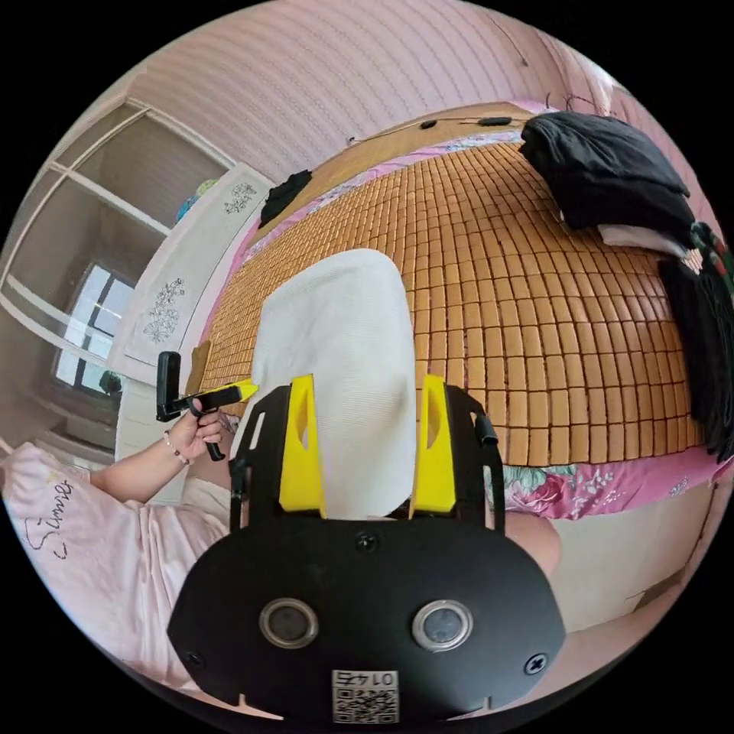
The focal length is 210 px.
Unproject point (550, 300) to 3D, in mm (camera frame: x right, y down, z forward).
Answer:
(240, -98, 211)

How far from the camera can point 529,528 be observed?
0.162m

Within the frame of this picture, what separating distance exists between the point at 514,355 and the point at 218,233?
1.814 m

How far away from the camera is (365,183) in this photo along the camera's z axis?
23.93 inches

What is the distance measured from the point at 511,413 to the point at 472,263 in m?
0.233

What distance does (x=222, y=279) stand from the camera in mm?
1182

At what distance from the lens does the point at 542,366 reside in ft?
0.662

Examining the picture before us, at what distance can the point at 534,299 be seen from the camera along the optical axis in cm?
22.4

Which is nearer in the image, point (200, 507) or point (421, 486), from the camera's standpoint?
point (421, 486)

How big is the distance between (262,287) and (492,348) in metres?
0.793

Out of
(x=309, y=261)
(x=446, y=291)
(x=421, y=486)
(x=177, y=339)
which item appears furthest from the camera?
(x=177, y=339)

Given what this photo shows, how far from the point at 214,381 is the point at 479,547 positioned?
0.921 m

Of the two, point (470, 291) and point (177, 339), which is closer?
point (470, 291)

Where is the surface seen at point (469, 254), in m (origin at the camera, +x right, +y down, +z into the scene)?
(0.165, -0.197, 0.296)

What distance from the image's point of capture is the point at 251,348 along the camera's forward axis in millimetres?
595

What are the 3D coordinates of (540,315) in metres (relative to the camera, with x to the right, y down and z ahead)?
(0.219, -0.077, 0.215)

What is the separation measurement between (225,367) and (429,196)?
2.729ft

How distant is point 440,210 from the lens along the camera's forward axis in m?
0.368

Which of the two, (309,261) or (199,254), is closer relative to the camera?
(309,261)

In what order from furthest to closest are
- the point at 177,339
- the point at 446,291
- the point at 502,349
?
the point at 177,339 > the point at 446,291 > the point at 502,349

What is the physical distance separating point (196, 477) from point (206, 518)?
17.3 centimetres

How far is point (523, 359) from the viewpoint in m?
0.216

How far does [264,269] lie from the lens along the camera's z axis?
0.788m
